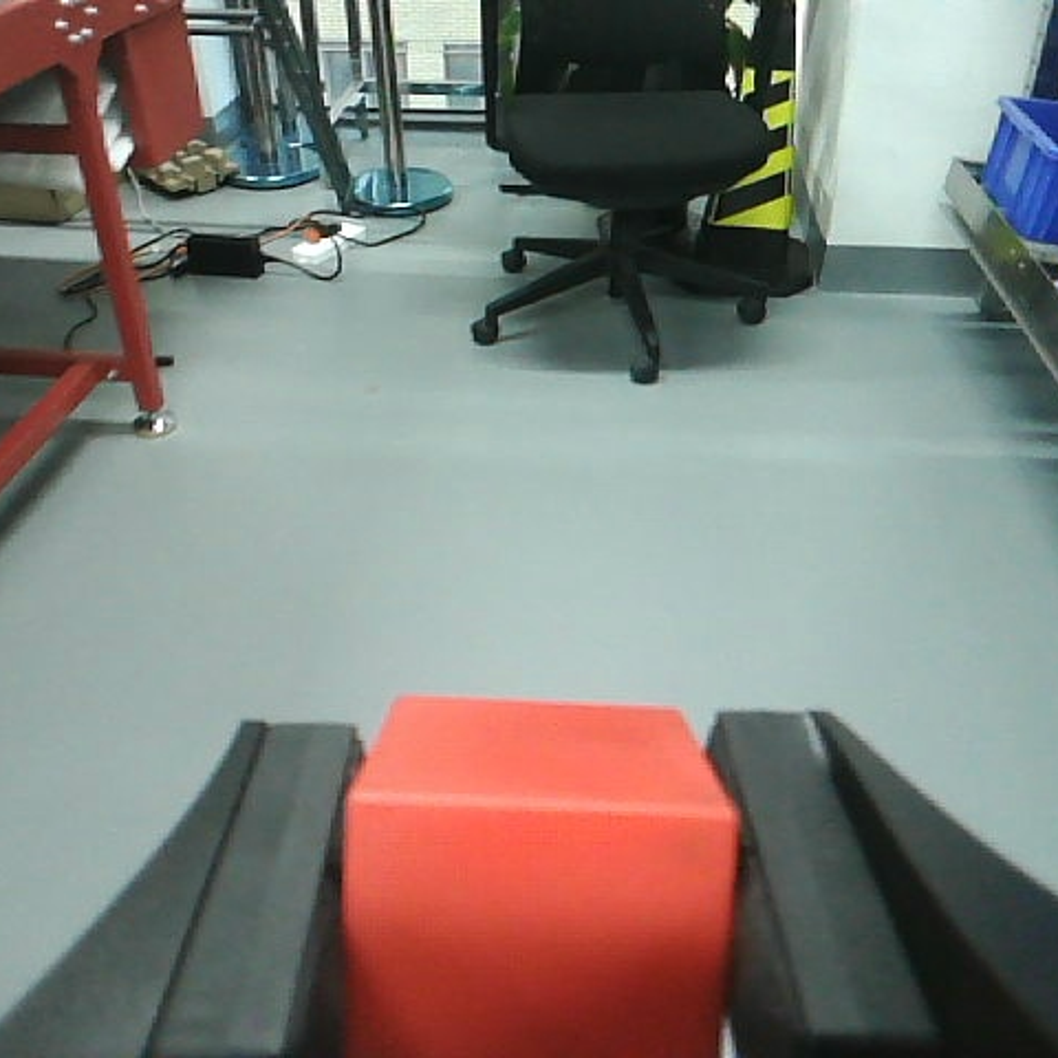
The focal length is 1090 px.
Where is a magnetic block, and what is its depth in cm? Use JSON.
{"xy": [541, 871], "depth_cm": 9.1}
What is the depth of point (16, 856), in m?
1.28
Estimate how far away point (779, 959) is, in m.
0.08
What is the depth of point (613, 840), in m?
0.09
